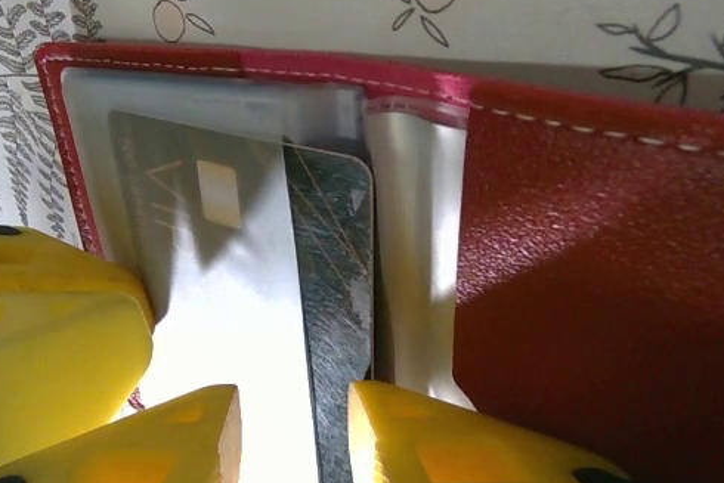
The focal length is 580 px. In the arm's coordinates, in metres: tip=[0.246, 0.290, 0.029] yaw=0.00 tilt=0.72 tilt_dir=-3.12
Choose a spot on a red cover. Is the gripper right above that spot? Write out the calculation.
Red cover: at (597, 278)
Spot straight below the gripper: (317, 390)
Error right in the picture ≈ 0.035 m
Error up in the picture ≈ 0.037 m
Picture right, in the arm's axes = (cos(yaw), sin(yaw)) = (cos(0.00), sin(0.00)) = (1.000, 0.000)
Picture up, in the arm's axes = (-sin(yaw), cos(yaw)) = (0.000, 1.000)
Move = error right × picture right + error up × picture up = 0.035 × (1.000, 0.000) + 0.037 × (0.000, 1.000) = (0.035, 0.037) m
Goal = tip + move = (0.246, 0.290) + (0.035, 0.037) = (0.281, 0.327) m
Distance to move = √(0.035² + 0.037²) = 0.051 m
Lined up (within 0.02 m)? 0.051 ≥ 0.02, so no
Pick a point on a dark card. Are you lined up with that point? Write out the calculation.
Dark card: at (331, 266)
Spot straight below the gripper: (317, 390)
Error right in the picture ≈ 0.001 m
Error up in the picture ≈ 0.026 m
Picture right, in the arm's axes = (cos(yaw), sin(yaw)) = (cos(0.00), sin(0.00)) = (1.000, 0.000)
Picture up, in the arm's axes = (-sin(yaw), cos(yaw)) = (0.000, 1.000)
Move = error right × picture right + error up × picture up = 0.001 × (1.000, 0.000) + 0.026 × (0.000, 1.000) = (0.001, 0.026) m
Goal = tip + move = (0.246, 0.290) + (0.001, 0.026) = (0.247, 0.316) m
Distance to move = √(0.001² + 0.026²) = 0.026 m
Lined up (within 0.02 m)? 0.026 ≥ 0.02, so no
